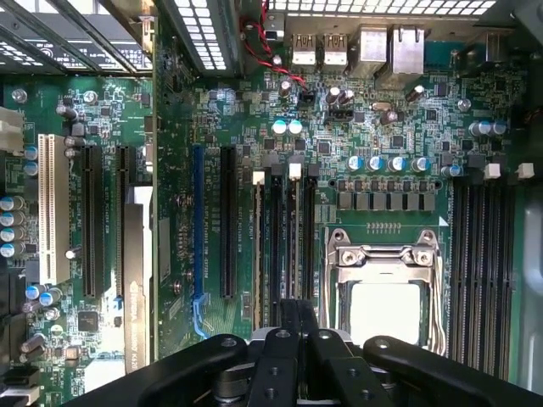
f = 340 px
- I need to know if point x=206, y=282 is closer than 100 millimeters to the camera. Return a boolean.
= False
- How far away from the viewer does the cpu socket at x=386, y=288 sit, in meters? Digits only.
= 0.202
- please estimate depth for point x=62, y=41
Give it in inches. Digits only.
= 6.2
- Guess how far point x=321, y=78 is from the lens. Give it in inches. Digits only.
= 7.9
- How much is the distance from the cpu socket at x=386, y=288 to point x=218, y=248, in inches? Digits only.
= 4.1
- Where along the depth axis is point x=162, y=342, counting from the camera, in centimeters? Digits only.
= 14.1
